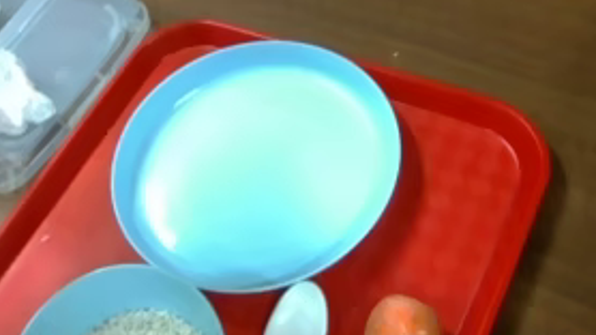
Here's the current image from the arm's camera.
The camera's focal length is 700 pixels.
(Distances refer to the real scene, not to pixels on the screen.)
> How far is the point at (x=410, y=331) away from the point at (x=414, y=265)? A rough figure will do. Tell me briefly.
Straight line: 62 millimetres.
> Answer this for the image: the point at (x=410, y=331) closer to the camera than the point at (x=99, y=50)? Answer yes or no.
yes
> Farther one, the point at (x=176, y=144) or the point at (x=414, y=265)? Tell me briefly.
The point at (x=176, y=144).
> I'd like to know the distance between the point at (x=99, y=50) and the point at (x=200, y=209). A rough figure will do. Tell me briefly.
About 159 millimetres, straight-line.
